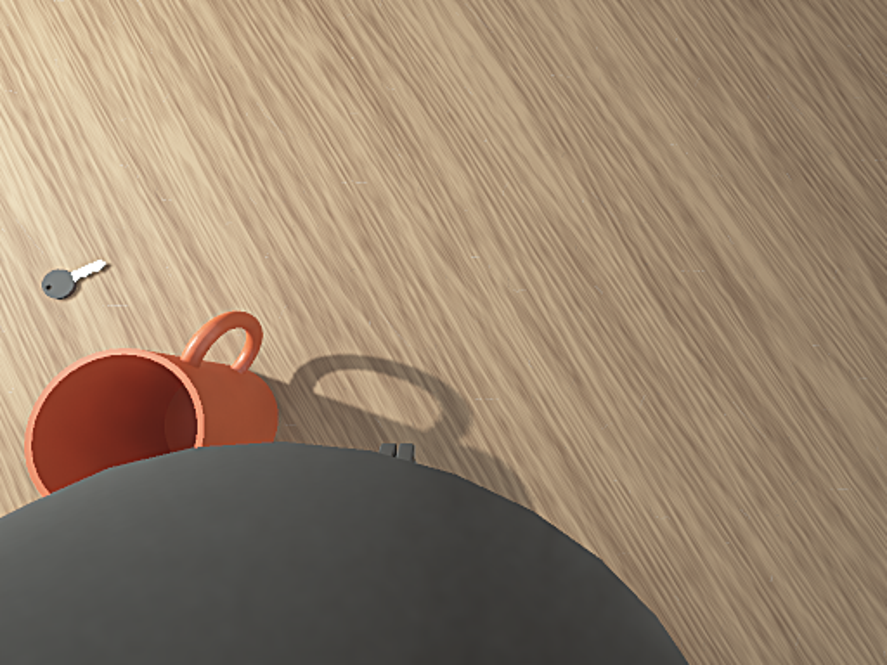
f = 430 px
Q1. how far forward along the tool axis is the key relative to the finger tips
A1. About 177 millimetres

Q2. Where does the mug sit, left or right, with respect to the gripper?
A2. Left

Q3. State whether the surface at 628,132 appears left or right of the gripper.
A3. Right

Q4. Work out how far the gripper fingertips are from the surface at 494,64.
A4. About 348 millimetres

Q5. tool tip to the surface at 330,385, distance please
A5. About 184 millimetres

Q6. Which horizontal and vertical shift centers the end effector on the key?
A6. Left by 254 millimetres; up by 64 millimetres

